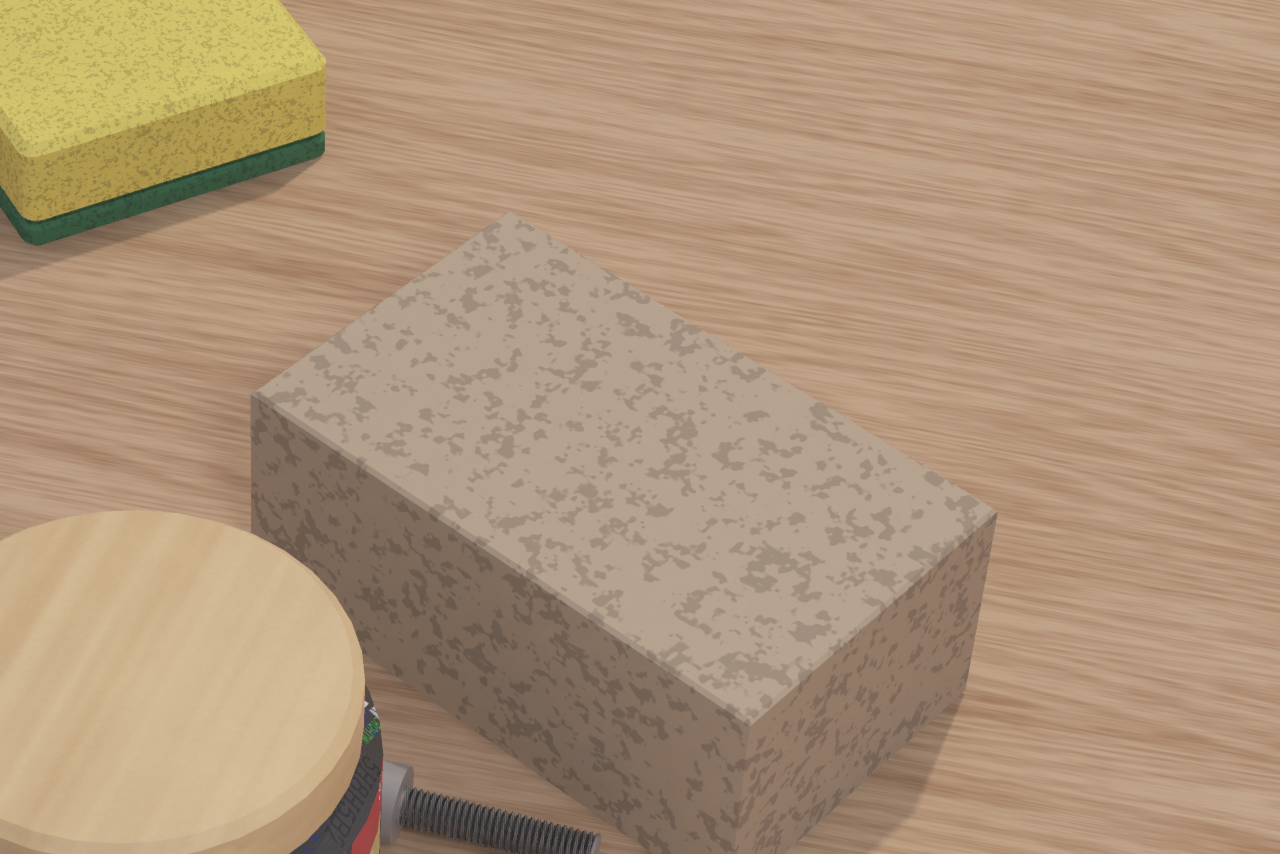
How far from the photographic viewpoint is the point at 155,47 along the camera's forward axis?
88.1 cm

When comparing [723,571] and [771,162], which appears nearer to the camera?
[723,571]

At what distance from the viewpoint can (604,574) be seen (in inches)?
29.18

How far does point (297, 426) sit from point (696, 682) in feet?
0.322

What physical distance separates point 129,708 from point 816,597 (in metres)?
0.146

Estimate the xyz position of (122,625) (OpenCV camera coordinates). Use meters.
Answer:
(-0.086, 0.033, 0.666)

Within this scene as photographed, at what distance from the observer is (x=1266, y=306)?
0.886m

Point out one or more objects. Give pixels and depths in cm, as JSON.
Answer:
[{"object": "box", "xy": [621, 545], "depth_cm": 74.7}]

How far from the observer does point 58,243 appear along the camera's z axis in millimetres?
875

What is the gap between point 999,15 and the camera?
955mm

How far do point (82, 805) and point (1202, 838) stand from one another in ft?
0.788

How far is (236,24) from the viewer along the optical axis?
0.889m

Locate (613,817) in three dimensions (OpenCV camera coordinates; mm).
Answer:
(-5, 74, 763)

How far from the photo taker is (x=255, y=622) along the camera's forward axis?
668 mm

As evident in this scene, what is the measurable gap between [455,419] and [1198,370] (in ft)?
0.612

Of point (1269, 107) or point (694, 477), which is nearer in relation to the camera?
point (694, 477)

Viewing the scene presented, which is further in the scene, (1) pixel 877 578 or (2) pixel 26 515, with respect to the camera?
(2) pixel 26 515

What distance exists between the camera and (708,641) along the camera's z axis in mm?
731
